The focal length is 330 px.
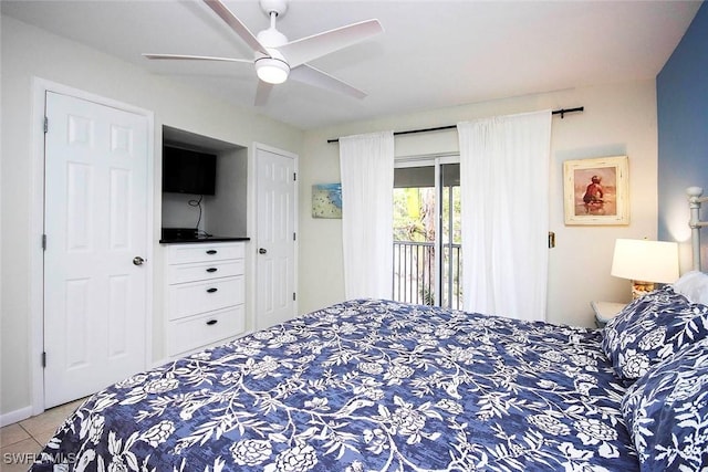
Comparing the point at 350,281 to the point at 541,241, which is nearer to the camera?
the point at 541,241

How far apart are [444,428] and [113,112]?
2.99 m

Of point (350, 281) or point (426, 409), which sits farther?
point (350, 281)

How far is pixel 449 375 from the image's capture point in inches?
49.5

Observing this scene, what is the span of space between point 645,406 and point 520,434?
0.30 metres

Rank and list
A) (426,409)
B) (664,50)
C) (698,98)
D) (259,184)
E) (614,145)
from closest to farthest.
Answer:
(426,409), (698,98), (664,50), (614,145), (259,184)

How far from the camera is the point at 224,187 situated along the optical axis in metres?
3.85

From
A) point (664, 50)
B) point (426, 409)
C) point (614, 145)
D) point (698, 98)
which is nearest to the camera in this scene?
point (426, 409)

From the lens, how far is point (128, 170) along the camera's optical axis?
2.61 m

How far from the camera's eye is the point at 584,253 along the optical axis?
296cm

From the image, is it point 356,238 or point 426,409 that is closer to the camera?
point 426,409

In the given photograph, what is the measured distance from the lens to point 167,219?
372cm

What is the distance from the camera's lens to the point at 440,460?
78cm

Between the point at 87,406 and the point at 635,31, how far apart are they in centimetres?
341

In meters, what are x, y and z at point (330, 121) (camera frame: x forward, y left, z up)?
(3.99, 0.29, 1.38)

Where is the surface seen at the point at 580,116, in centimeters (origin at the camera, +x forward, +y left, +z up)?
(296, -202, 107)

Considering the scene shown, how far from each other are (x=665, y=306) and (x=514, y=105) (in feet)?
8.08

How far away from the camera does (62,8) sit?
6.43ft

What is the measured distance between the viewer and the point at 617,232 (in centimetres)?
284

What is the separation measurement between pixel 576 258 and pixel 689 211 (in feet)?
3.37

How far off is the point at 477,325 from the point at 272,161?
299 centimetres

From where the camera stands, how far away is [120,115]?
2.54 meters

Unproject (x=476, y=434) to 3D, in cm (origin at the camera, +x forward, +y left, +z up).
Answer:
(88, -32, -53)
